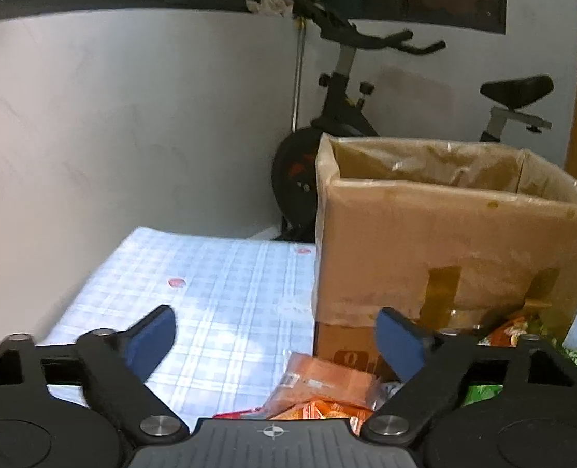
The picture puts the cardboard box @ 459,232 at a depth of 10 inches.
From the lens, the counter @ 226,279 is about 24 inches away.
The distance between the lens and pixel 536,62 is 41 inches.
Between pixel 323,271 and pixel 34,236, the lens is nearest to pixel 323,271.
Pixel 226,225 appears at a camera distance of 63 inches.
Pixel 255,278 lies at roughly 24 inches from the camera.
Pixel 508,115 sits 38 inches from the camera.
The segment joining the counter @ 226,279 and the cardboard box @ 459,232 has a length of 16 inches.
